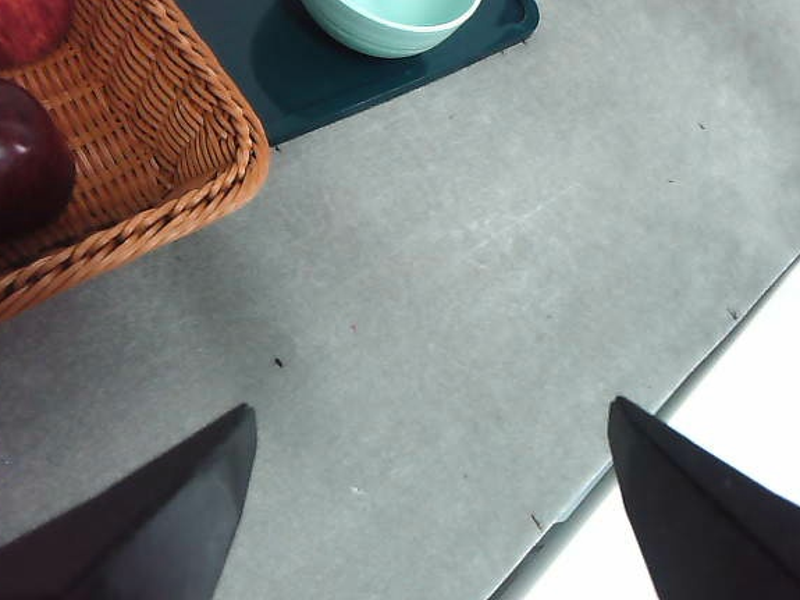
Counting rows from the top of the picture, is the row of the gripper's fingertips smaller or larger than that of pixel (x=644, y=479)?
smaller
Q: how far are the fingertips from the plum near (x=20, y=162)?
20.8 centimetres
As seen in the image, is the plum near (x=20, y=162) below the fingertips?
no
